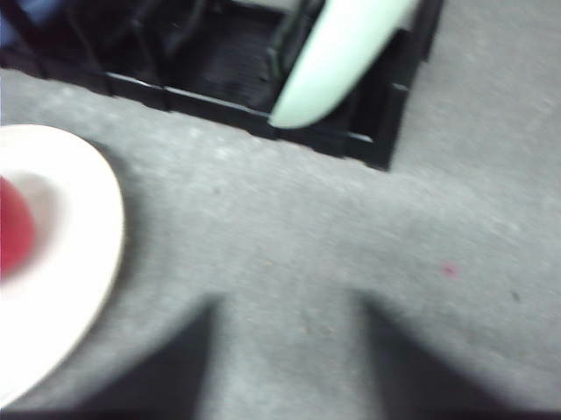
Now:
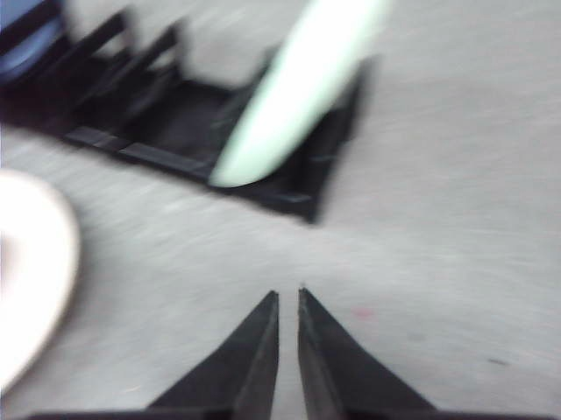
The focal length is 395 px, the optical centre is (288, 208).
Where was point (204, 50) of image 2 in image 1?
out of view
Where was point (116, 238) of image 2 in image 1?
[165, 189]
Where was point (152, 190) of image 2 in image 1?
[200, 134]
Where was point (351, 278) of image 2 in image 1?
[436, 228]
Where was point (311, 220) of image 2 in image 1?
[386, 162]
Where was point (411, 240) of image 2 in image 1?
[506, 180]
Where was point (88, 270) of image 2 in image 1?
[139, 225]
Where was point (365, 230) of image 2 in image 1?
[449, 171]
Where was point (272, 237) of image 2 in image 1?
[338, 183]
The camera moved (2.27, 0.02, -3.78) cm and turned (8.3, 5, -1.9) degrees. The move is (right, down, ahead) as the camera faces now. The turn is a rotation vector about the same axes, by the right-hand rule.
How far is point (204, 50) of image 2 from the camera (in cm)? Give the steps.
Match in image 1: out of view, so can't triangulate
Estimated depth: about 44.7 cm
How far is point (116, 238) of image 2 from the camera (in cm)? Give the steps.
Match in image 1: (165, 189)
Lens distortion: small
With the camera's turn undone = (165, 189) rotated by (-8.3, -5, 1.9) degrees = (125, 242)
Disparity in x = 125 - 116 = 9 px, too small to triangulate
Estimated depth: about 30.1 cm
